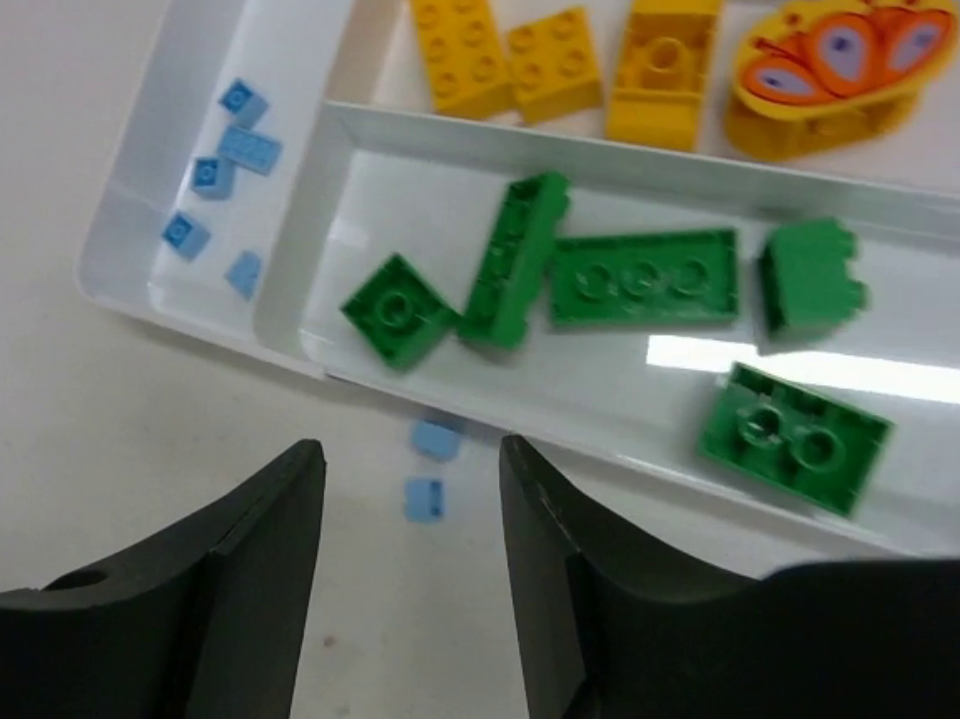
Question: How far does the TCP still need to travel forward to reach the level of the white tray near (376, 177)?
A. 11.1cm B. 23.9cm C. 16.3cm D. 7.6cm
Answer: C.

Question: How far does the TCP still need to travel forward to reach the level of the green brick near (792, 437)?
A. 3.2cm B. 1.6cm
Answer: A.

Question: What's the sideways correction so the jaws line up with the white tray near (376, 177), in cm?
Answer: Left 1.9cm.

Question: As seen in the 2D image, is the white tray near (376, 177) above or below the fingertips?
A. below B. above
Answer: B.

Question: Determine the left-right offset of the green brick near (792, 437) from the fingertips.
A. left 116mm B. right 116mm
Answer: B.

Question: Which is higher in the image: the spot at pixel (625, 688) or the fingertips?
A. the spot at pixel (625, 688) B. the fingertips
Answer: B.

